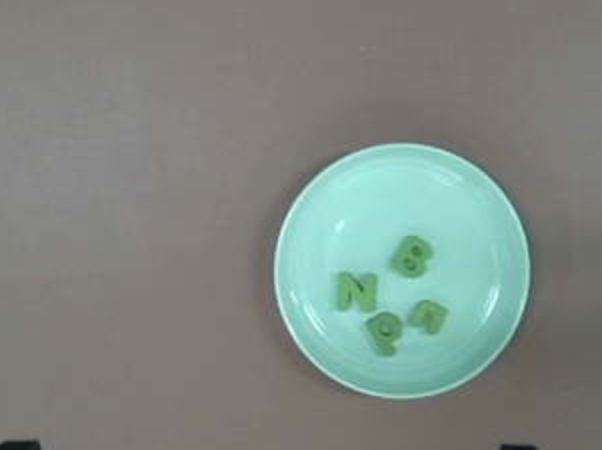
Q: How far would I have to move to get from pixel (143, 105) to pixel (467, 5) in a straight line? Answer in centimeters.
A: 27.6cm
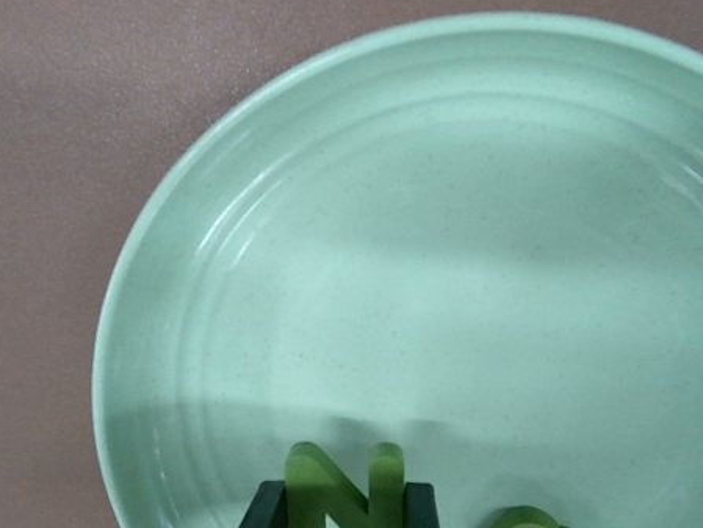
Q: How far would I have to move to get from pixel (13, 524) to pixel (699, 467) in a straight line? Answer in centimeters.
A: 21.6cm
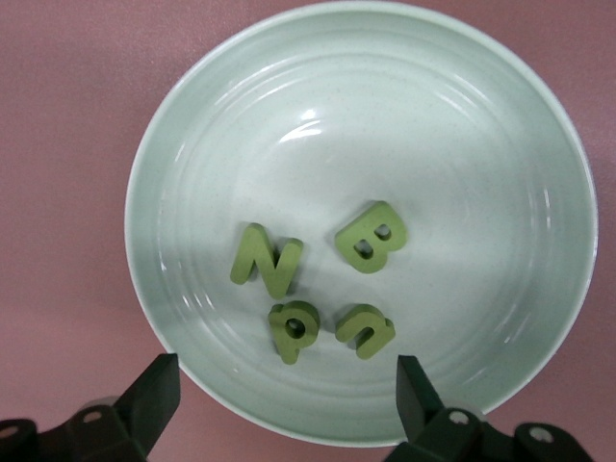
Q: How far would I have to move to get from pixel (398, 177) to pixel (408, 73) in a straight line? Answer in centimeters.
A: 4.4cm
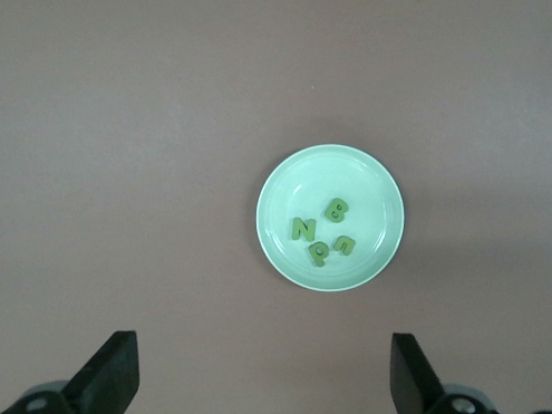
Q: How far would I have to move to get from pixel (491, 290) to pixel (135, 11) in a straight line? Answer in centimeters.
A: 63.5cm
